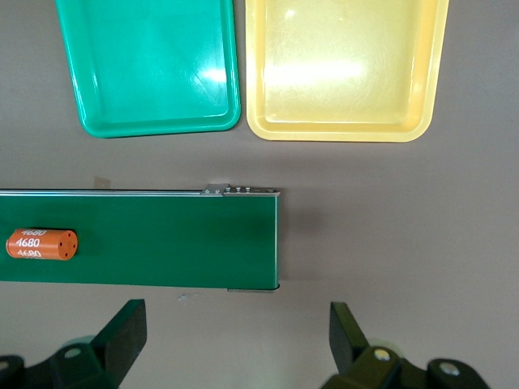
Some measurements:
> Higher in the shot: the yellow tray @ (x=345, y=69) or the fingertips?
the yellow tray @ (x=345, y=69)
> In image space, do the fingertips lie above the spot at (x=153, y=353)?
yes
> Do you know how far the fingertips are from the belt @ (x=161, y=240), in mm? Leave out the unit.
345
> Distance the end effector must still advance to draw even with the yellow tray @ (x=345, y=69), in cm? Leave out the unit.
32.0
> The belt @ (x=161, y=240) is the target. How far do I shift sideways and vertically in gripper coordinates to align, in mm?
left 139, down 44
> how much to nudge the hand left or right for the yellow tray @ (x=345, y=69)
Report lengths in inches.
right 5.4
